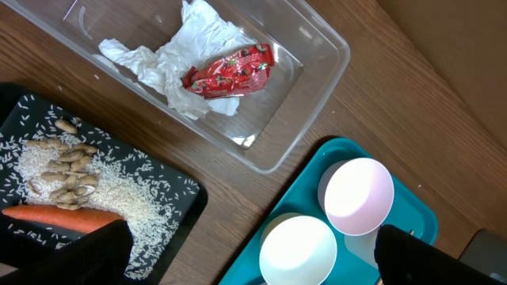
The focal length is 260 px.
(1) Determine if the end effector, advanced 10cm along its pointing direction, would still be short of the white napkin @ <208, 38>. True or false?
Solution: true
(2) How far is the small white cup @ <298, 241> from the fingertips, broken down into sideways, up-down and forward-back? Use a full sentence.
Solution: From the current fingertip position, the small white cup @ <298, 241> is reached by moving 6.9cm to the right, 24.6cm down and 22.6cm forward.
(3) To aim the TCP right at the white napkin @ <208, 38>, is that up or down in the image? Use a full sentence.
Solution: Per the wrist feed, pointing the jaws at the white napkin @ <208, 38> needs a move up.
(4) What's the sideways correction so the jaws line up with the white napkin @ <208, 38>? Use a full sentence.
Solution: To be in line with the white napkin @ <208, 38>, the fingertips should slide 5.9cm to the left.
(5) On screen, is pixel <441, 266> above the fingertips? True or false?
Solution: False.
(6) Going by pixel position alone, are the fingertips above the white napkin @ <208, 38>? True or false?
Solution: False.
